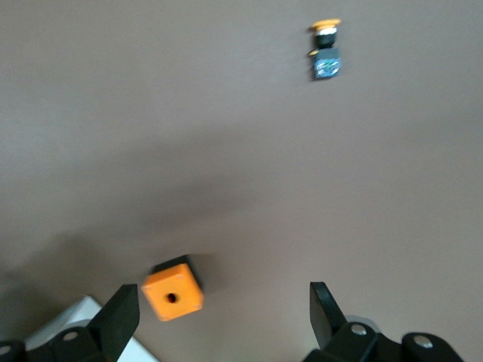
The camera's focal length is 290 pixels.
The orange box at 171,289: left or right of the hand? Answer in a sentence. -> To reach the orange box at 171,289, the hand has to go left.
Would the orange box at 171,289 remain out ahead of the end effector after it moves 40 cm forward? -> no
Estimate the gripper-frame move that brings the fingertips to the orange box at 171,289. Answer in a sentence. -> The gripper should go 10.6 cm to the left, 15.7 cm down and 30.8 cm forward.
